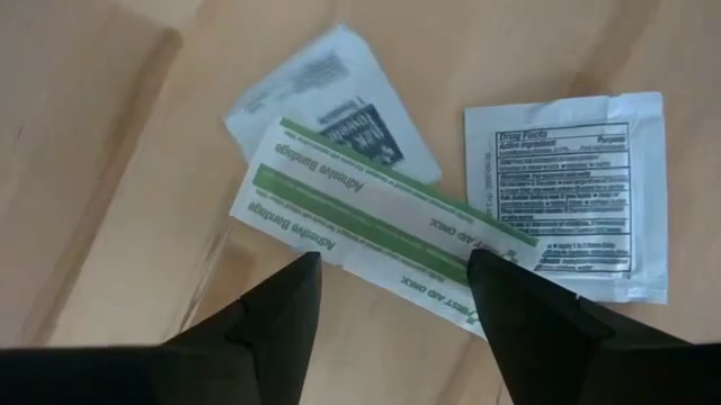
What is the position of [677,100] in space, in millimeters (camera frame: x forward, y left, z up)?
(102, -88, 29)

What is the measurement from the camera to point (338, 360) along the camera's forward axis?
0.12 meters

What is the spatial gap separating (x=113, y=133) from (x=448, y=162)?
10.9 centimetres

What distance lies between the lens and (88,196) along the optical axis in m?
0.12

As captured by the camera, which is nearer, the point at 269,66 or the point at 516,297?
the point at 516,297

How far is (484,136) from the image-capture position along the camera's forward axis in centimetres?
10.8

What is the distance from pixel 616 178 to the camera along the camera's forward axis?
0.10 metres

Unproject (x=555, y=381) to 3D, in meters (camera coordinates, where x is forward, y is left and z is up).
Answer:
(0.066, -0.035, -0.033)

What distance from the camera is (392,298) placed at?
11.3 centimetres

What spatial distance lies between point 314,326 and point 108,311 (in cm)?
8.1

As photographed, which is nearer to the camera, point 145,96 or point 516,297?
point 516,297

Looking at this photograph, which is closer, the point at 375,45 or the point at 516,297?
the point at 516,297

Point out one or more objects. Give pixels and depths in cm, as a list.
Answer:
- squarish white packet [338, 96]: 11.2 cm
- green-and-white strip packet [372, 231]: 11.2 cm

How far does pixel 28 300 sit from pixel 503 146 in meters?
0.17

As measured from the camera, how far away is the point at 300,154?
11.3cm

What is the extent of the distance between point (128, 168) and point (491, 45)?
0.12m

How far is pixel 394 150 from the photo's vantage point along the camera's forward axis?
11.1 cm

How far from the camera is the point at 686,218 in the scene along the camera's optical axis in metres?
0.10
